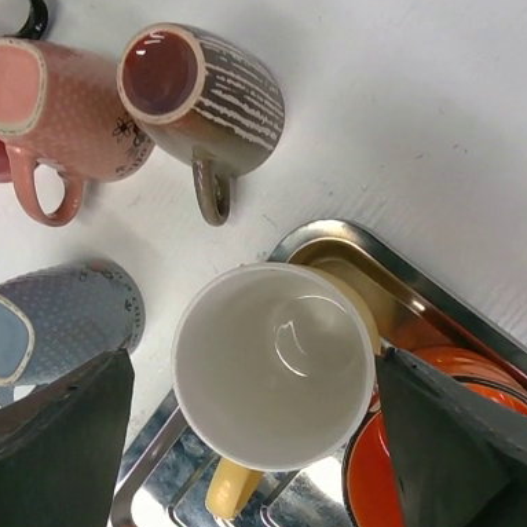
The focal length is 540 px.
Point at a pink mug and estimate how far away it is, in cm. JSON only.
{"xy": [44, 97], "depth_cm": 24.0}
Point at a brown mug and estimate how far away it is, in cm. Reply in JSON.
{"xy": [209, 103], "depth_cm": 22.8}
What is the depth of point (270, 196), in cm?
30.3
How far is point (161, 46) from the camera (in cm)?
22.4
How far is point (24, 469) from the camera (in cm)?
8.4
